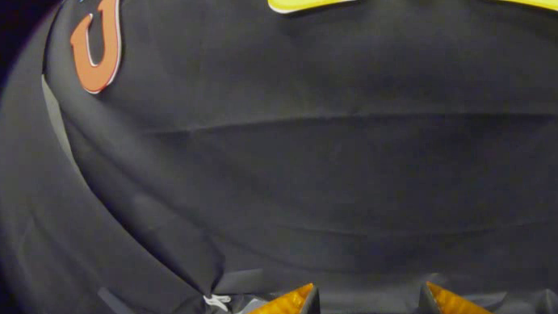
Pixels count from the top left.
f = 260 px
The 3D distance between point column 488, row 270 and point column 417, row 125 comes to 19.1 in.
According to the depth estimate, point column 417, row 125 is 11.2 in from the camera.
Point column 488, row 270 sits 15.9 in from the camera.
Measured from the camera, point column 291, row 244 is 23.7 in away.
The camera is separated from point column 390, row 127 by 11.9 in.
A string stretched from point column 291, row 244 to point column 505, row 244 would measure 19.4 in.
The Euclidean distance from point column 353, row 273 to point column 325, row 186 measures 14.2 in.
